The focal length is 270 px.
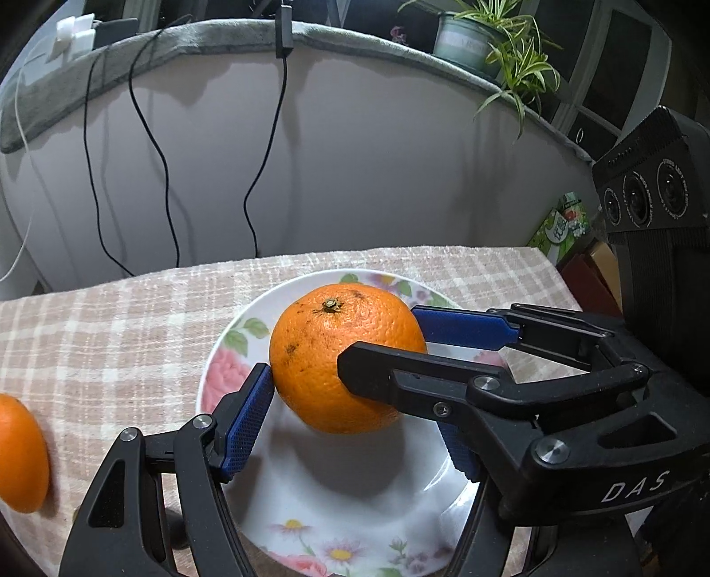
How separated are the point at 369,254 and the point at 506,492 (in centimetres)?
22.3

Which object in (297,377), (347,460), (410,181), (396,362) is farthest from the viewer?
(410,181)

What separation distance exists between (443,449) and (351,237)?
0.39 meters

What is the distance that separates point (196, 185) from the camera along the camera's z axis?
0.988 ft

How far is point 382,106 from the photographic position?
0.30m

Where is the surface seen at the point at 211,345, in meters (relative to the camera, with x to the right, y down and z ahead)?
(-0.088, 0.032, 0.157)

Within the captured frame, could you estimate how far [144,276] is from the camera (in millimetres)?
175

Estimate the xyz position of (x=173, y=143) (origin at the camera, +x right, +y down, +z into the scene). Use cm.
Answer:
(-21.4, -18.4, 24.2)

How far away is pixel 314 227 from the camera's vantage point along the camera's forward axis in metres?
0.43

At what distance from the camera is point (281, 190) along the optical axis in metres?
0.36

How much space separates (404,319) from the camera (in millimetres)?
113

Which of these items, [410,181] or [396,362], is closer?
[396,362]

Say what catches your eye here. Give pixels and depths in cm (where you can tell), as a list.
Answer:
- white plate [355, 501]: 11.2 cm
- large orange [318, 355]: 10.0 cm
- potted plant [483, 40]

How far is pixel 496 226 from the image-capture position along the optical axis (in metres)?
0.58

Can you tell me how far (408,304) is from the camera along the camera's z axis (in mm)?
179

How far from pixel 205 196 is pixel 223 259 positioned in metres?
0.12

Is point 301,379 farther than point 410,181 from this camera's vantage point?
No

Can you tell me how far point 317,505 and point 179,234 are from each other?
393 millimetres
